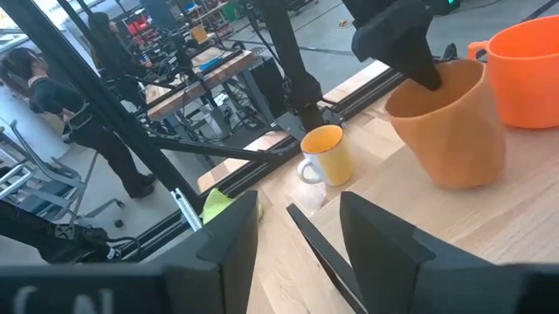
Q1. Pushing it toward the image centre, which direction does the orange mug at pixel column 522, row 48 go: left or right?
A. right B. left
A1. B. left

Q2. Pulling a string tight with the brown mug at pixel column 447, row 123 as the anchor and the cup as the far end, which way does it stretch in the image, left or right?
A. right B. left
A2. B. left

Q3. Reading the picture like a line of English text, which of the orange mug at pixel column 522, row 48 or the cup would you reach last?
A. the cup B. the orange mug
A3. B. the orange mug

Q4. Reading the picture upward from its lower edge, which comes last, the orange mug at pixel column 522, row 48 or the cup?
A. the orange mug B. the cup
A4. A. the orange mug

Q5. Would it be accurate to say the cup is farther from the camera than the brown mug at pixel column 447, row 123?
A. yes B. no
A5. A. yes

